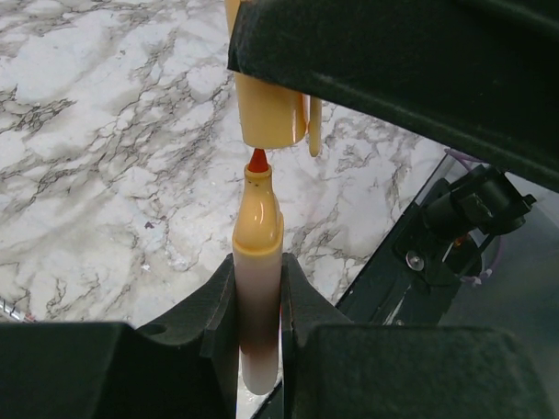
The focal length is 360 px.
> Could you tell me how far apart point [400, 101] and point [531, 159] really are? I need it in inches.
1.2 in or so.
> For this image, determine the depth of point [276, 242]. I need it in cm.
Its depth is about 10.0 cm.
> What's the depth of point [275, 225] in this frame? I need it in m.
Looks like 0.098 m.
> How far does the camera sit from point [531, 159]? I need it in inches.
About 3.0 in.
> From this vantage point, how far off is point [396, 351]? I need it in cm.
I'd estimate 3.2 cm.
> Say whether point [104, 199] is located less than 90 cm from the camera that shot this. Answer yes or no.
yes
